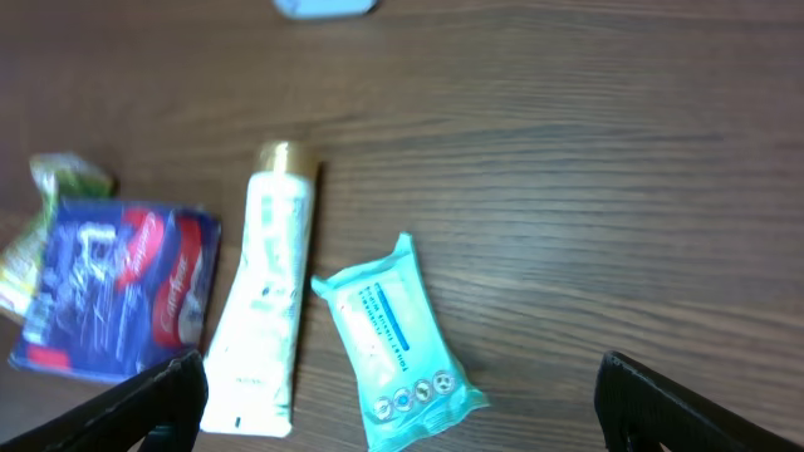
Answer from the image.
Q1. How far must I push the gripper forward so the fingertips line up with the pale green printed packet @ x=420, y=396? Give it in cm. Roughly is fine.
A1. 12 centimetres

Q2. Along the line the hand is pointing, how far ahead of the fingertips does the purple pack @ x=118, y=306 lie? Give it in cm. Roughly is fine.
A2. 16 centimetres

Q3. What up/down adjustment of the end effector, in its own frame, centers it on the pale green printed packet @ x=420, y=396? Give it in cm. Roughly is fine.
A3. down by 14 centimetres

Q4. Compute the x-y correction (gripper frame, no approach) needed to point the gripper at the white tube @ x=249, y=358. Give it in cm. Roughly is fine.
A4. left by 10 centimetres, then down by 13 centimetres

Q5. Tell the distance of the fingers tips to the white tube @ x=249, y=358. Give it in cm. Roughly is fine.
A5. 22 centimetres

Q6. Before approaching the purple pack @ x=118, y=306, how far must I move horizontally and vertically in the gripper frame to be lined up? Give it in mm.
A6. left by 194 millimetres, then down by 97 millimetres

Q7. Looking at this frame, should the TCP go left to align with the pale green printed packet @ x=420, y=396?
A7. no

